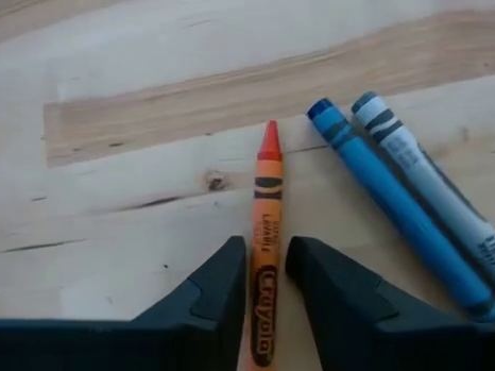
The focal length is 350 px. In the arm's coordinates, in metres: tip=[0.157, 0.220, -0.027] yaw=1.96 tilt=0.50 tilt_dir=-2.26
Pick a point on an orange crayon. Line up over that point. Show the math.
Orange crayon: pixel (266, 260)
Going straight down, the gripper lands at: (278, 254)
Gap right in the picture: about 0.000 m
Gap up in the picture: about 0.000 m
Picture right, in the arm's axes = (cos(yaw), sin(yaw)) = (cos(1.96), sin(1.96)) = (-0.379, 0.925)
Picture up, in the arm's axes = (-sin(yaw), cos(yaw)) = (-0.925, -0.379)
Move = gap right * picture right + gap up * picture up = 0.000 * (-0.379, 0.925) + 0.000 * (-0.925, -0.379) = (0.000, 0.000) m
Target = tip + move = (0.157, 0.220) + (0.000, 0.000) = (0.157, 0.220) m
Length of the move = sqrt(0.000^2 + 0.000^2) = 0.000 m
Already lined up (within 0.02 m)? 0.000 < 0.02, so yes
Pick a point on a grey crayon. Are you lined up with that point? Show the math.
Grey crayon: pixel (448, 207)
Going straight down, the gripper lands at: (278, 254)
Gap right in the picture: about 0.043 m
Gap up in the picture: about 0.013 m
Picture right, in the arm's axes = (cos(yaw), sin(yaw)) = (cos(1.96), sin(1.96)) = (-0.379, 0.925)
Picture up, in the arm's axes = (-sin(yaw), cos(yaw)) = (-0.925, -0.379)
Move = gap right * picture right + gap up * picture up = 0.043 * (-0.379, 0.925) + 0.013 * (-0.925, -0.379) = (-0.028, 0.035) m
Target = tip + move = (0.157, 0.220) + (-0.028, 0.035) = (0.129, 0.255) m
Length of the move = sqrt((-0.028)^2 + 0.035^2) = 0.045 m
Lined up (within 0.02 m)? 0.045 >= 0.02, so no
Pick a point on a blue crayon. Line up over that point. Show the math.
Blue crayon: pixel (396, 211)
Going straight down, the gripper lands at: (278, 254)
Gap right in the picture: about 0.032 m
Gap up in the picture: about 0.012 m
Picture right, in the arm's axes = (cos(yaw), sin(yaw)) = (cos(1.96), sin(1.96)) = (-0.379, 0.925)
Picture up, in the arm's axes = (-sin(yaw), cos(yaw)) = (-0.925, -0.379)
Move = gap right * picture right + gap up * picture up = 0.032 * (-0.379, 0.925) + 0.012 * (-0.925, -0.379) = (-0.023, 0.025) m
Target = tip + move = (0.157, 0.220) + (-0.023, 0.025) = (0.134, 0.245) m
Length of the move = sqrt((-0.023)^2 + 0.025^2) = 0.034 m
Already lined up (within 0.02 m)? 0.034 >= 0.02, so no
